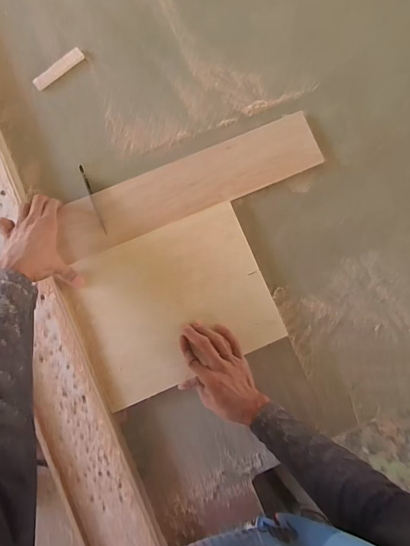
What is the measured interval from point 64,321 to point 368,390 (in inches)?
20.33

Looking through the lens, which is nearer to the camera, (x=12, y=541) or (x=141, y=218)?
(x=12, y=541)

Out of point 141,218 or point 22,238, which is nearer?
point 22,238

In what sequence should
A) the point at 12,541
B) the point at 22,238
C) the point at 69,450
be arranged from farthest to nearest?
the point at 69,450 > the point at 22,238 > the point at 12,541

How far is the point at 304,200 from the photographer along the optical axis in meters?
0.63

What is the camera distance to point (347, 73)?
0.64m

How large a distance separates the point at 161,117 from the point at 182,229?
20.5 cm

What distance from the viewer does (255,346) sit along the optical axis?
0.58m

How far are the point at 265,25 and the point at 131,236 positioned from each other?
45.2 cm

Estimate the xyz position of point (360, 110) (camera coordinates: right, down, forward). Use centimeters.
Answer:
(27.6, -28.9, 63.6)

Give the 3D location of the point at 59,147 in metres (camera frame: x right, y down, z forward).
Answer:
(-0.250, -0.216, 0.615)

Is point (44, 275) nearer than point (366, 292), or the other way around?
point (44, 275)

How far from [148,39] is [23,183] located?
0.34 metres

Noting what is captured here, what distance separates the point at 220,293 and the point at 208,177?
7.84 inches

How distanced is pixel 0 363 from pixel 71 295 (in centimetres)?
20.3

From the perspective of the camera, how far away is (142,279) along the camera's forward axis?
0.59 meters

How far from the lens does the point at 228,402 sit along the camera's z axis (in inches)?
20.91

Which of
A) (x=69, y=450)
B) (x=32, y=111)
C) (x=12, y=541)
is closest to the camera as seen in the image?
(x=12, y=541)

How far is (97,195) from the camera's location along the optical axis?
1.971ft

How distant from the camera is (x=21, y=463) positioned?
34.6cm

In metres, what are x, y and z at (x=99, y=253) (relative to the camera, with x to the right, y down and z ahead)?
(-0.173, -0.032, 0.589)

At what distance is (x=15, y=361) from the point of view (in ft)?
1.32

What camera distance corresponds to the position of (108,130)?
621 mm
